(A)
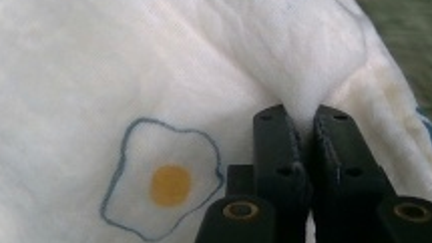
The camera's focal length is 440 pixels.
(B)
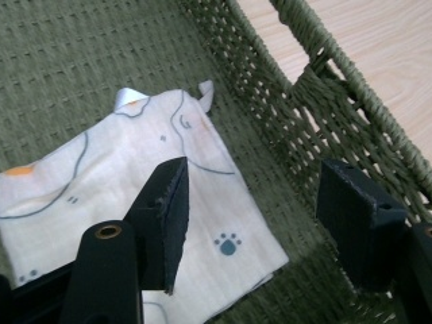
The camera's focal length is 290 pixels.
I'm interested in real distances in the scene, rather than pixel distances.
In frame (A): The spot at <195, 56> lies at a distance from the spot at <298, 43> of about 25 millimeters.
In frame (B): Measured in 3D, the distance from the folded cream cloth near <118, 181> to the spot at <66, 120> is 70 millimeters.
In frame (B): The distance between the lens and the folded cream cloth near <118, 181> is 197 millimeters.
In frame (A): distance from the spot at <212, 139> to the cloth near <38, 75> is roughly 43 millimeters
